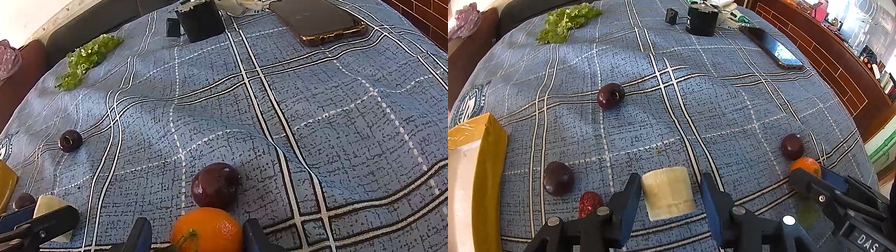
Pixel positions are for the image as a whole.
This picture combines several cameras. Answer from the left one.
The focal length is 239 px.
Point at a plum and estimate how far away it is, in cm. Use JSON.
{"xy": [215, 186], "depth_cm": 12.7}
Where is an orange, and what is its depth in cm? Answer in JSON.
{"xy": [208, 240], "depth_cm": 10.1}
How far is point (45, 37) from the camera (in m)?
1.464
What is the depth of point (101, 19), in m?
1.235
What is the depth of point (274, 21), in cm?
25.1
